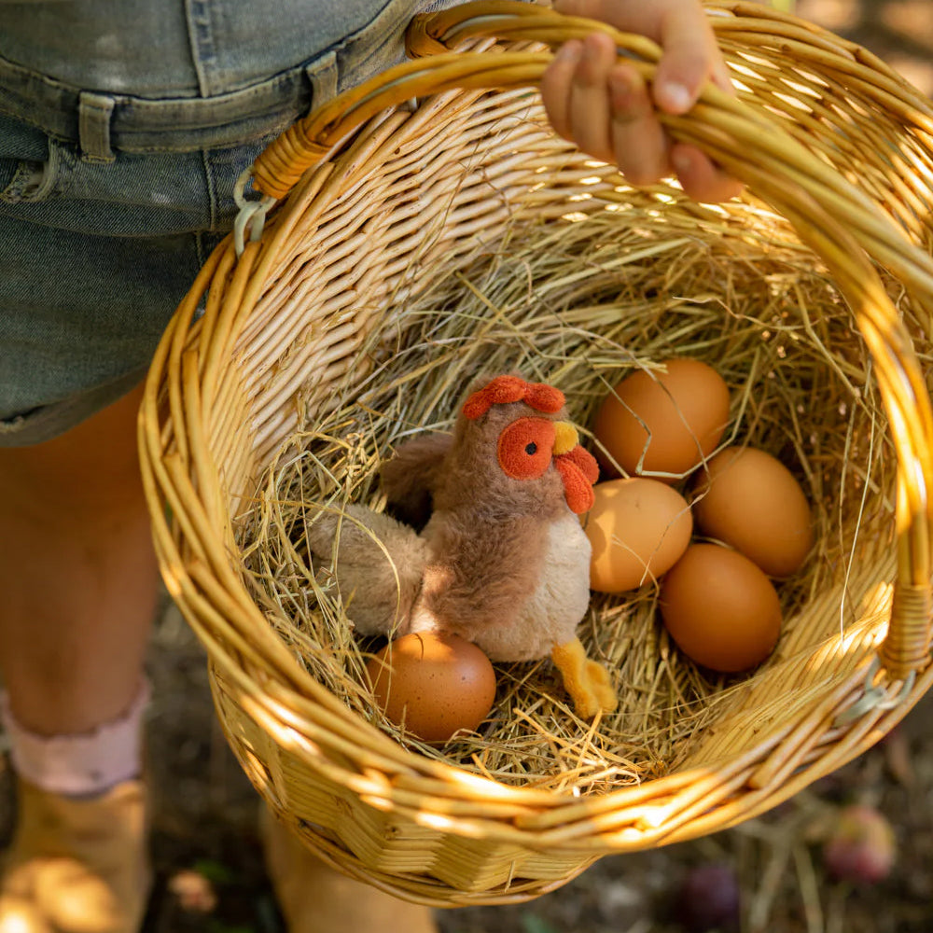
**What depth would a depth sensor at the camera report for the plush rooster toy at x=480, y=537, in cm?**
Depth: 57.1 centimetres.

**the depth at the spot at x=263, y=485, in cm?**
The camera is 58.5 centimetres from the spot at x=263, y=485.

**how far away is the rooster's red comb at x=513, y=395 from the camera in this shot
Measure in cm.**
The rooster's red comb at x=513, y=395 sits about 57.5 centimetres away.

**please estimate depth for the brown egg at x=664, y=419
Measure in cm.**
Approximately 63.7 centimetres.

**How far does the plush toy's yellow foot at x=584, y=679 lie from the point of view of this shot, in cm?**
58.5 centimetres from the camera.

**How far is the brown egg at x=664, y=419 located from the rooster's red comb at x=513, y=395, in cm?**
Around 9.3 centimetres.

